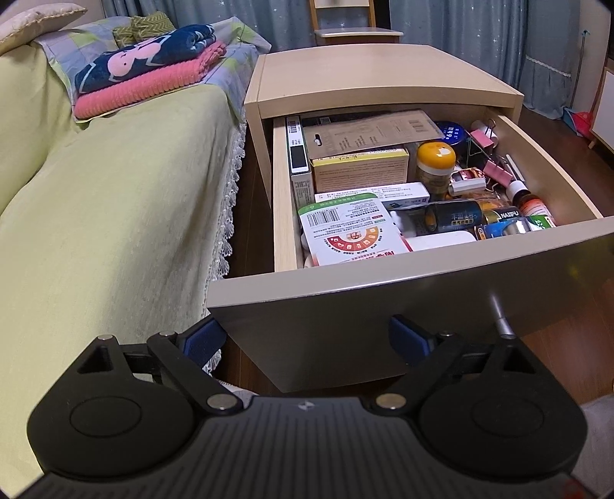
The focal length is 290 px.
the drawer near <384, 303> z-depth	12 centimetres
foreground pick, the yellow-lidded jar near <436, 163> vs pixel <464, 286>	pixel <464, 286>
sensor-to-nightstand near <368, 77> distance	36 centimetres
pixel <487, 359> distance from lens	8 centimetres
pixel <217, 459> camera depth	4 centimetres
